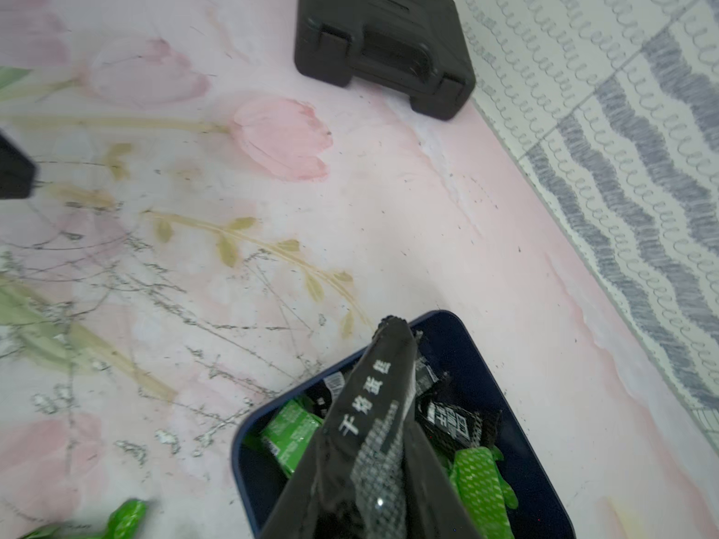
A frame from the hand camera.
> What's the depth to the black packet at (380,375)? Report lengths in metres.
The depth is 0.095 m.
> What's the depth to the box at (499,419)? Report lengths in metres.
The depth is 0.246 m.
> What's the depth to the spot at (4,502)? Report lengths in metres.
The depth is 0.171 m.
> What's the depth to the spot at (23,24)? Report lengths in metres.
The depth is 0.274 m.
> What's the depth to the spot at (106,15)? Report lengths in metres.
The depth is 0.309 m.
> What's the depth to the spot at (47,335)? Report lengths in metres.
The depth is 0.202 m.
